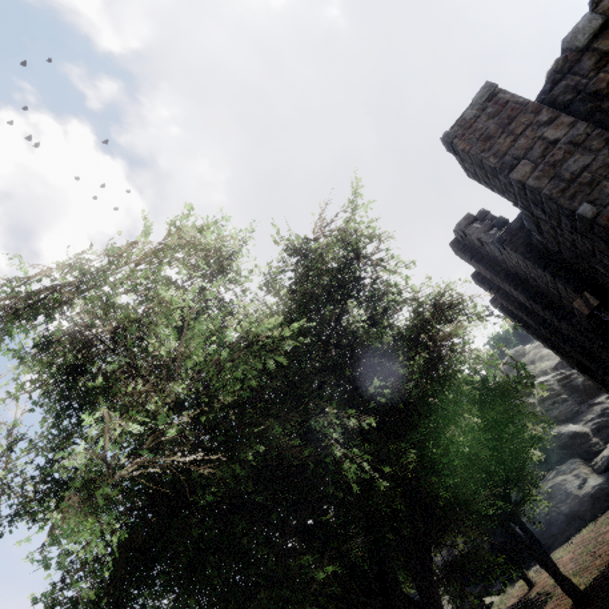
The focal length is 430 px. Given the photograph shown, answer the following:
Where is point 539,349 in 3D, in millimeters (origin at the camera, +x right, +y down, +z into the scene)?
(34107, 6718, 60518)

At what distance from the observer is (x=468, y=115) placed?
8.54 m

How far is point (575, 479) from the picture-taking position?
90.8 feet

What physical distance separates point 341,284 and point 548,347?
68.4ft

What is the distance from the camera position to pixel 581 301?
475cm

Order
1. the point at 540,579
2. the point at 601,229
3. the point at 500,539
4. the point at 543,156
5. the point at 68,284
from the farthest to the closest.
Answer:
the point at 500,539 > the point at 540,579 > the point at 543,156 > the point at 601,229 > the point at 68,284

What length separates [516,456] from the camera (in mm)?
18417

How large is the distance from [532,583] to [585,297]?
80.4 feet

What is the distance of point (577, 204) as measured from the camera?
6.89 meters

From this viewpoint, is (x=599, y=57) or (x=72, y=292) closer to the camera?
(x=72, y=292)

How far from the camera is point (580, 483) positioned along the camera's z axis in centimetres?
2709

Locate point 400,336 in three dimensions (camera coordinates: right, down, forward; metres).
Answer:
(2.38, 0.82, 10.41)

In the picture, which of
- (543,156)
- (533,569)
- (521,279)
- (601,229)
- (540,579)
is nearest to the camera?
(601,229)

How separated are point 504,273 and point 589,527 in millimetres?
17261

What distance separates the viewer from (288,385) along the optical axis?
350 inches

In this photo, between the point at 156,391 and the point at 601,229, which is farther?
the point at 601,229

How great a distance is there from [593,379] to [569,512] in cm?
1075

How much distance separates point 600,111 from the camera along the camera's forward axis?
7379 mm

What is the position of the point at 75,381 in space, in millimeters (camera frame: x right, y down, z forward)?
(-3184, 1097, 5981)

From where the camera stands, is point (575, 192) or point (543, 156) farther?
point (543, 156)

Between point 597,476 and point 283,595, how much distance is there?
97.2 ft

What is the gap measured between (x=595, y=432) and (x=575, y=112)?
102ft

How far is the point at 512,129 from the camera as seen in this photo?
7.90 m
